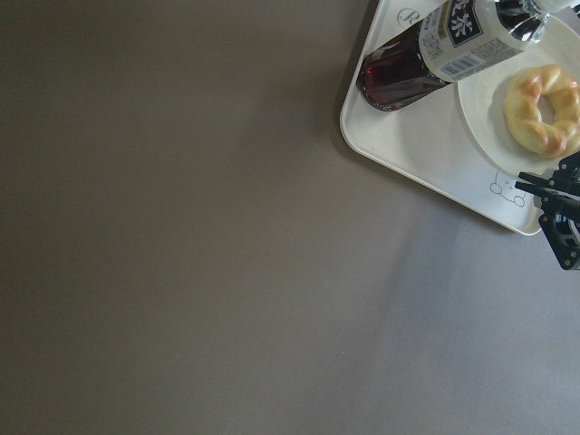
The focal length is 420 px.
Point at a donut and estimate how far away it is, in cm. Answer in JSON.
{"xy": [550, 140], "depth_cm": 45.9}
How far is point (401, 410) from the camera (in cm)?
45.6
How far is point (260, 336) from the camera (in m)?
0.400
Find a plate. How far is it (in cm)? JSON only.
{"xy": [482, 91], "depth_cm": 46.0}
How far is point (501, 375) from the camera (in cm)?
51.0
